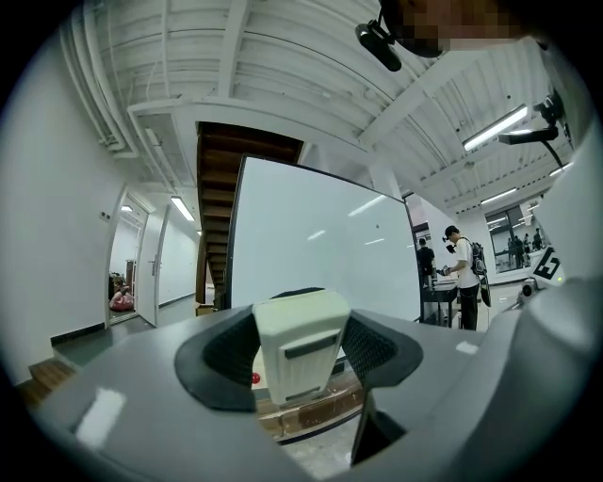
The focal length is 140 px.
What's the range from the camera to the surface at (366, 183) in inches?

104.9 inches

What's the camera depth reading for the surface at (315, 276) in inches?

21.3 inches

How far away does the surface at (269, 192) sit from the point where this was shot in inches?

22.0 inches

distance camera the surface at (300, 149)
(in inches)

65.5 inches

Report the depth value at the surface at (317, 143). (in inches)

58.9 inches

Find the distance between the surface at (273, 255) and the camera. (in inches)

19.7 inches

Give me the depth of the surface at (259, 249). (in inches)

19.2 inches

